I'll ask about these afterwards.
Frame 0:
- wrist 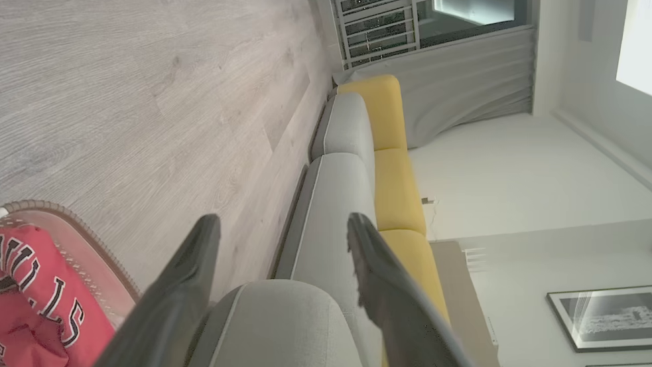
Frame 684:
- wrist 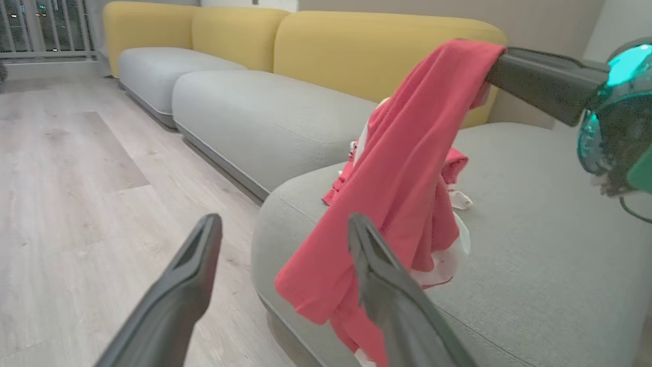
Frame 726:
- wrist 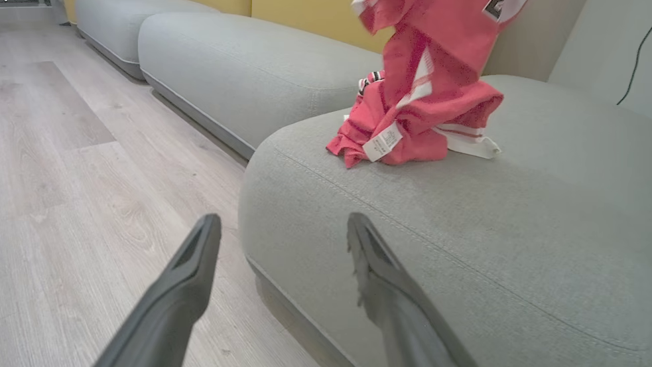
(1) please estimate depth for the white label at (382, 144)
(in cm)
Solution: Around 41.9 cm.
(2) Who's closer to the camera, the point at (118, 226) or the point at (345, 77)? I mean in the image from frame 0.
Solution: The point at (118, 226).
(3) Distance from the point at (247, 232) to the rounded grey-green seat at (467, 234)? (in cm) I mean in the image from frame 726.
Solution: Around 35.6 cm.
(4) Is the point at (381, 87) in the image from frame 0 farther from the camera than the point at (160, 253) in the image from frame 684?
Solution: Yes.
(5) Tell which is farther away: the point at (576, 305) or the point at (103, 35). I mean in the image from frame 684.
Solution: The point at (103, 35).
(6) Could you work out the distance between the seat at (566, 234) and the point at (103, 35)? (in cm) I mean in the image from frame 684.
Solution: Around 373.8 cm.
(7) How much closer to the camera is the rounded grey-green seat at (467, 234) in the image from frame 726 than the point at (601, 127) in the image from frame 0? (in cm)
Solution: 283.3 cm.
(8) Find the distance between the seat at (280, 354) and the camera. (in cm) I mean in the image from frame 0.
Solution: Around 60.2 cm.
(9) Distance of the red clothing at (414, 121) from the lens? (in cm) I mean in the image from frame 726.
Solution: Around 41.8 cm.
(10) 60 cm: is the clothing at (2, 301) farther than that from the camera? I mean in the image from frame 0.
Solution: No.
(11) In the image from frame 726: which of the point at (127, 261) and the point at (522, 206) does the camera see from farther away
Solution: The point at (127, 261).
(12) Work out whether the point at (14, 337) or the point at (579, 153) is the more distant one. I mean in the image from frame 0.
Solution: The point at (579, 153).
